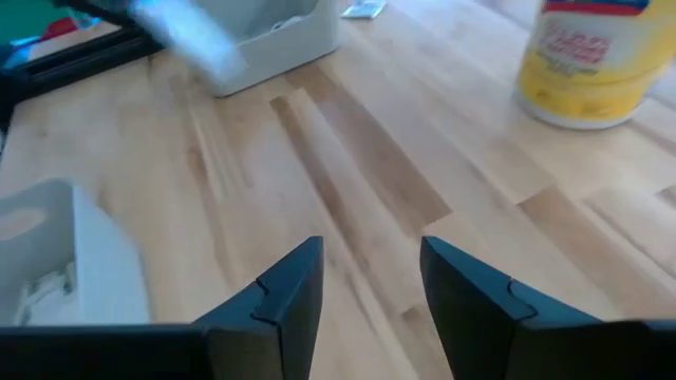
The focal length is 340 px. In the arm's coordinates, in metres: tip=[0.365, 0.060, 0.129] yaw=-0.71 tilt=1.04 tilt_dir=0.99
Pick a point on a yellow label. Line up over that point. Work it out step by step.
Yellow label: pixel (599, 53)
Where the gripper would land: (409, 351)
Error right in the picture ≈ 0.163 m
Error up in the picture ≈ 0.176 m
Picture right, in the arm's axes = (cos(yaw), sin(yaw)) = (cos(-0.71), sin(-0.71)) = (0.758, -0.652)
Picture up, in the arm's axes = (-sin(yaw), cos(yaw)) = (0.652, 0.758)
Move = error right × picture right + error up × picture up = 0.163 × (0.758, -0.652) + 0.176 × (0.652, 0.758) = (0.238, 0.027) m
New position = tip + move = (0.365, 0.060) + (0.238, 0.027) = (0.603, 0.087) m
Length of the move = √(0.238² + 0.027²) = 0.240 m
Lined up already (within 0.02 m)? 0.240 ≥ 0.02, so no
